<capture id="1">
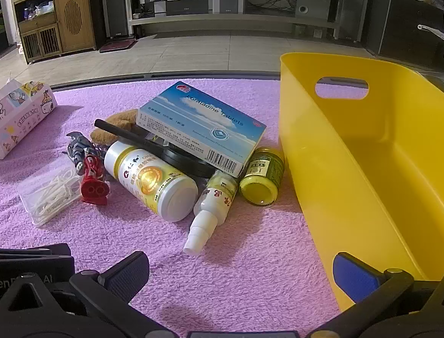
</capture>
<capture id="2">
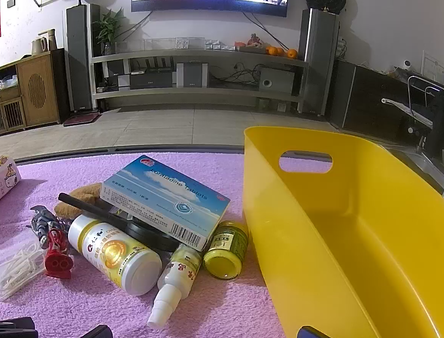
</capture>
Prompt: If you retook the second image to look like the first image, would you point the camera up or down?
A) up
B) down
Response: B)

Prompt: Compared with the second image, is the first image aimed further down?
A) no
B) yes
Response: B)

